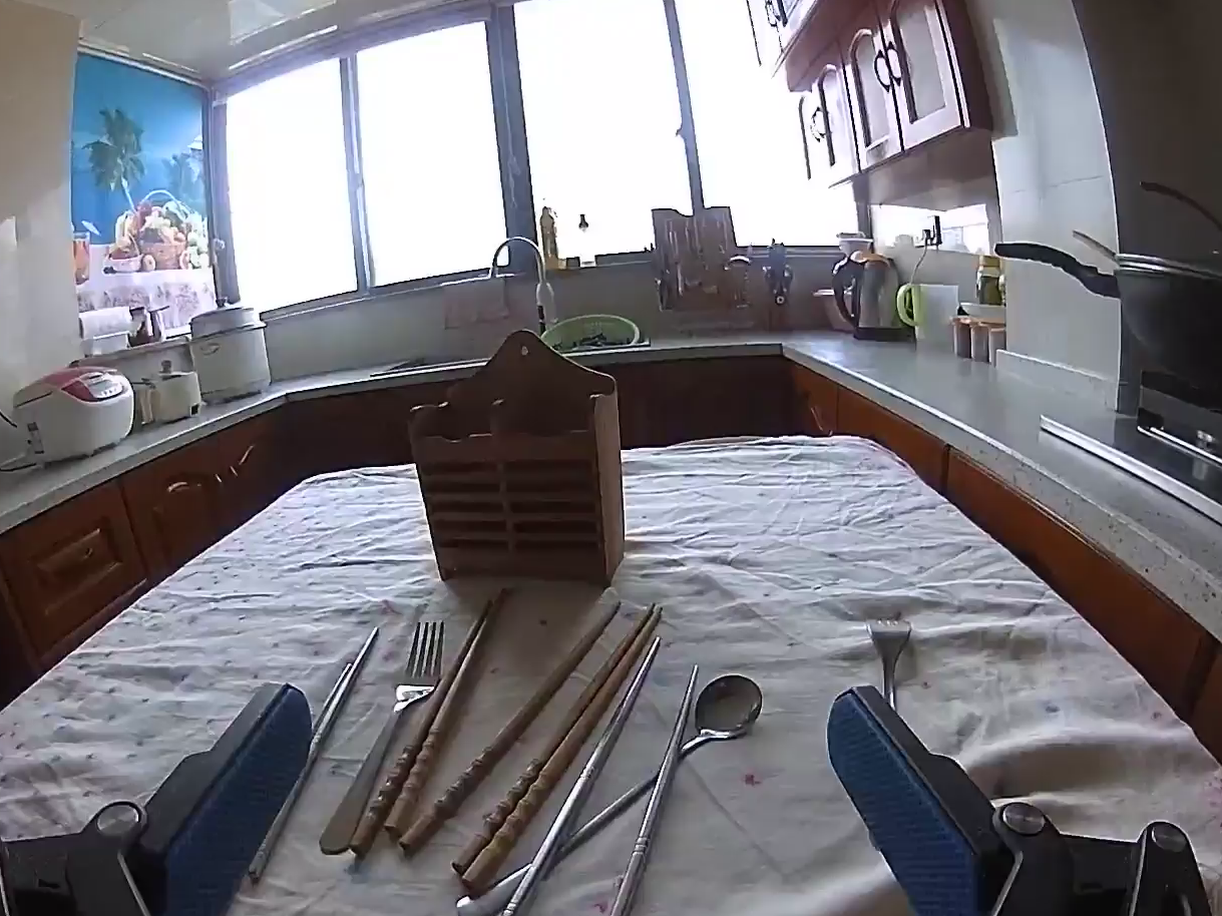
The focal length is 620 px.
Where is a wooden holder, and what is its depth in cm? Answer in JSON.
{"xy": [517, 456], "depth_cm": 43.5}
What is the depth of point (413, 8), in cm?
182.3
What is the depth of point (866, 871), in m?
0.185
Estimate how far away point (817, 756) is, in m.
0.253
